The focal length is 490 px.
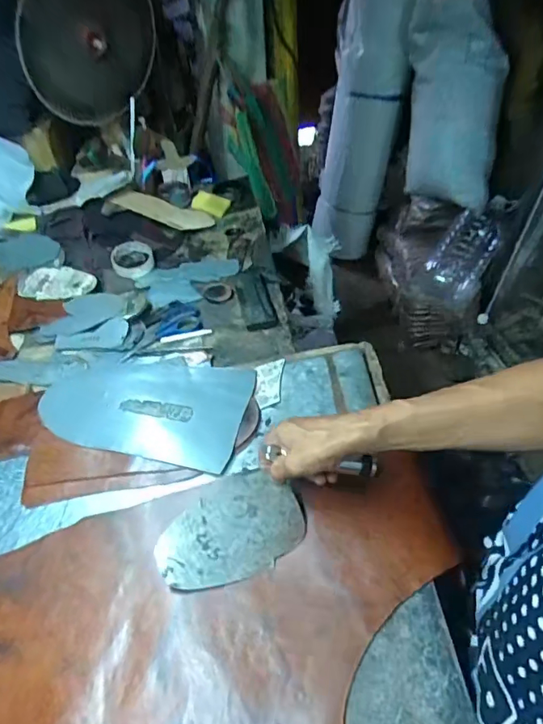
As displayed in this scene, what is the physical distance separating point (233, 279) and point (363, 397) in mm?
403

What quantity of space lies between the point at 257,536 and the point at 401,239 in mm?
1841

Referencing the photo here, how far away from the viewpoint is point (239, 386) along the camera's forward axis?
0.695 m

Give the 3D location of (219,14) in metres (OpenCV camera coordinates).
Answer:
(-0.114, -0.757, 1.060)

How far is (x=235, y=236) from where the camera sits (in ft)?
3.522

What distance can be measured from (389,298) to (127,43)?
1280 millimetres

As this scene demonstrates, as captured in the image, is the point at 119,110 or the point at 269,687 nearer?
the point at 269,687

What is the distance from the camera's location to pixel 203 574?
0.514 metres

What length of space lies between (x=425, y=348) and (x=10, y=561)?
160.7cm

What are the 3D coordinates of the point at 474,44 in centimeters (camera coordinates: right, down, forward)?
(65.3, -102.0, 156.3)

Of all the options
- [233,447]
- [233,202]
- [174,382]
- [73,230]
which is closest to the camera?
[233,447]

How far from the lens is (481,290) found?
1.807 meters

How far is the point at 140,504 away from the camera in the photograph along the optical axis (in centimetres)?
58.6

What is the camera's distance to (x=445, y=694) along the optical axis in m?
0.426

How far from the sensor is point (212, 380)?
707 millimetres

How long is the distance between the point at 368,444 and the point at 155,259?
726 mm

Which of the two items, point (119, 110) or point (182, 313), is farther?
point (119, 110)

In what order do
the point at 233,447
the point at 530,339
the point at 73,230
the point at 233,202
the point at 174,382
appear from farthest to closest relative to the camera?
the point at 530,339
the point at 233,202
the point at 73,230
the point at 174,382
the point at 233,447

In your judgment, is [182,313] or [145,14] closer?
[182,313]

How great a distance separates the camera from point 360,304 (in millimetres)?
1962

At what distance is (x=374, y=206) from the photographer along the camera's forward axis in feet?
6.798

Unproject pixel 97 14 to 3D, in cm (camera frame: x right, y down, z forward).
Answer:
(-36.9, -73.5, 102.9)

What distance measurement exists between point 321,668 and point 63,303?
0.742 meters
